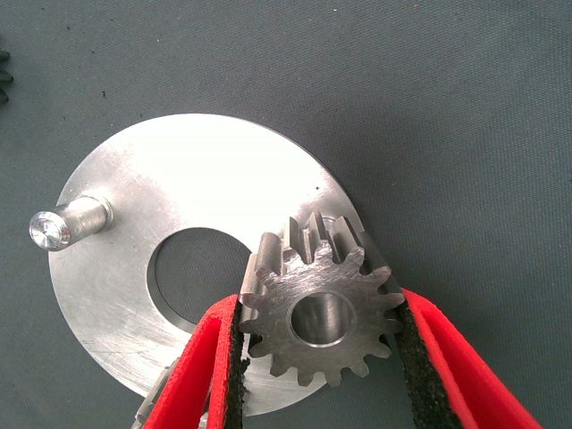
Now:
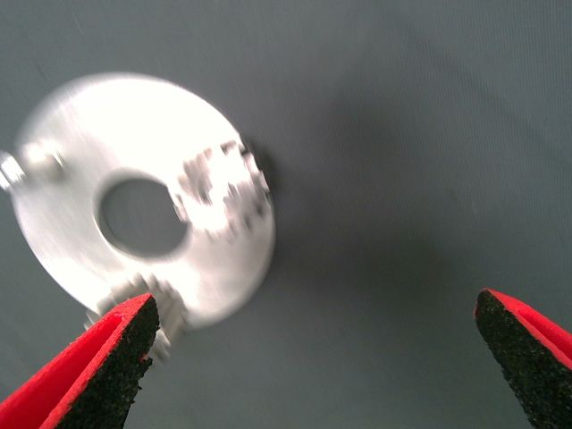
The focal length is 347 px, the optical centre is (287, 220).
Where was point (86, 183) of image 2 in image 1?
[138, 238]
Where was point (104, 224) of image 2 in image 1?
[154, 288]
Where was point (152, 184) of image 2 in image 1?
[221, 240]
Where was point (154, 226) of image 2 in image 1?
[219, 292]
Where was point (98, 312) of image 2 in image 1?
[143, 400]
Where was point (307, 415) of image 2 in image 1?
out of view
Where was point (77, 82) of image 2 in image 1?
[138, 116]
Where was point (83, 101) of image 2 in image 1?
[144, 138]
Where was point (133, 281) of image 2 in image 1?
hidden
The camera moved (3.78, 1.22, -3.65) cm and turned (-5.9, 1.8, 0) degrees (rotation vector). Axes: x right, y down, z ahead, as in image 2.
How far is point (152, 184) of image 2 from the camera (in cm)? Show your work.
Match in image 1: (221, 240)
Lens distortion: small
Without the rotation = (221, 240) rotated by (5.9, -1.8, 0) degrees = (210, 204)
Disparity in x = 210 − 152 = 58 px
Pixels from centre = 210 − 287 = -77 px
Depth = (focal length × move right − pixels from centre × move ahead) ÷ disparity = (347 × 3.78 − (-77) × (-3.65)) ÷ 58 = (1311.66 − 281.05) ÷ 58 = 1030.61 ÷ 58 = 17.8 cm
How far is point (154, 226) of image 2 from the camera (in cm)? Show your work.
Match in image 1: (219, 292)
Lens distortion: small
Without the rotation = (219, 292) rotated by (5.9, -1.8, 0) degrees = (209, 256)
Disparity in x = 209 − 154 = 55 px
Pixels from centre = 209 − 287 = -78 px
Depth = (focal length × move right − pixels from centre × move ahead) ÷ disparity = (347 × 3.78 − (-78) × (-3.65)) ÷ 55 = (1311.66 − 284.7) ÷ 55 = 1026.96 ÷ 55 = 18.7 cm
